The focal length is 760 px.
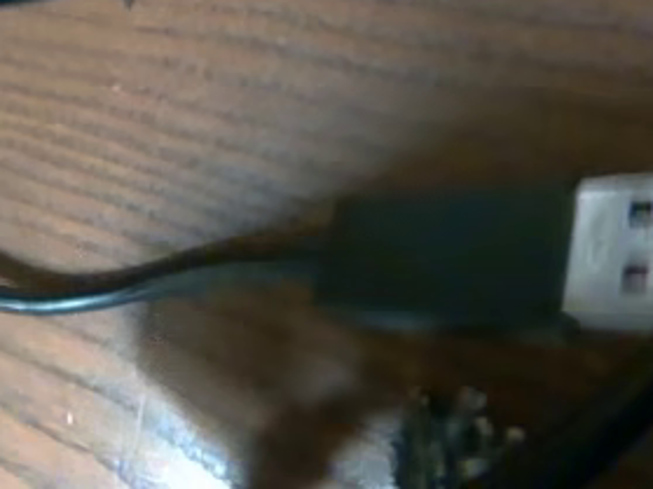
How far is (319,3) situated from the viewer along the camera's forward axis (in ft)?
0.327

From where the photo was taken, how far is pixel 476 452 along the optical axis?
0.282 feet

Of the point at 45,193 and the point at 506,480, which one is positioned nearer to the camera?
the point at 506,480

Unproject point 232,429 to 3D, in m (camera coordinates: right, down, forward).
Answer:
(-0.014, 0.027, 0.112)

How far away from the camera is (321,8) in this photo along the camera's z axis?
0.100 meters

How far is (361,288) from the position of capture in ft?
0.318

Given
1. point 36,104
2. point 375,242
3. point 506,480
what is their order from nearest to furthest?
point 506,480 → point 375,242 → point 36,104

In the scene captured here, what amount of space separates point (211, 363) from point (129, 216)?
25mm

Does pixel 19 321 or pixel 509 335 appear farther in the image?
pixel 19 321

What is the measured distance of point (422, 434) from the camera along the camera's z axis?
0.308 feet

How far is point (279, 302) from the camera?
0.350ft

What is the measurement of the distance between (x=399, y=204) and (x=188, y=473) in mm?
53

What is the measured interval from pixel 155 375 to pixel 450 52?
0.206 ft

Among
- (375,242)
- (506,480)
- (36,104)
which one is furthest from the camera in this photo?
(36,104)

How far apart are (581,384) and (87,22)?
3.31 inches

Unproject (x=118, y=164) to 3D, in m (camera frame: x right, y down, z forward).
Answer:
(-0.032, -0.012, 0.113)

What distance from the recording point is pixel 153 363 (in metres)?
0.115

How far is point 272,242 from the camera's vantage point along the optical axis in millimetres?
106

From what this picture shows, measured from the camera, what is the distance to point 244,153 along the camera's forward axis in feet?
0.347

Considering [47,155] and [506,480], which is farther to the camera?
[47,155]

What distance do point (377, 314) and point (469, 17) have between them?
0.037 meters

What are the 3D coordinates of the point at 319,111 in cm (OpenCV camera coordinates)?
(-0.1, -1.8, 10.2)

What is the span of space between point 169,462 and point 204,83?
2.28 inches
